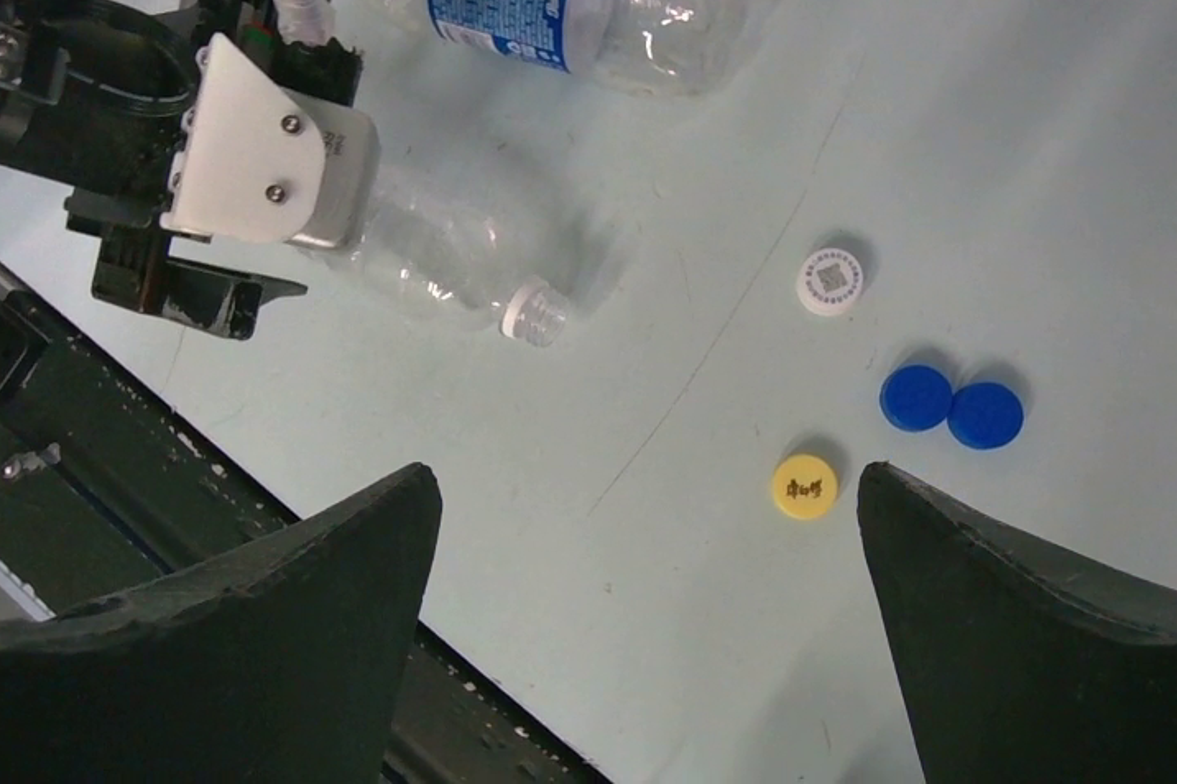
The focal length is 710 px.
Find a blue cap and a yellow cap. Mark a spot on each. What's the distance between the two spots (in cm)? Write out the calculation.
Blue cap: pixel (916, 393), depth ≈ 31.6 cm
Yellow cap: pixel (804, 479), depth ≈ 31.8 cm
Difference in the image plane ≈ 6.3 cm
Depth difference = 31.8 − 31.6 = 0.2 cm
Total distance = √(difference in the image plane² + depth difference²) = √(6.3² + 0.2²) = 6.3 cm
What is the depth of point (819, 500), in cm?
31.6
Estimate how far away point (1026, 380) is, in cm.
31.8
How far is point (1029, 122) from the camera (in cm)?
32.9
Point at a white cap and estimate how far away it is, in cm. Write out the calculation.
Pixel: (834, 275)
Edge pixels: (822, 314), (839, 248)
Size in the image = √((839 − 822)² + (314 − 248)²) = 68 px
Actual size ≈ 3.1 cm
Distance = focal length × actual size ÷ size in the image = 710 × 3.1 ÷ 68 = 32.4 cm
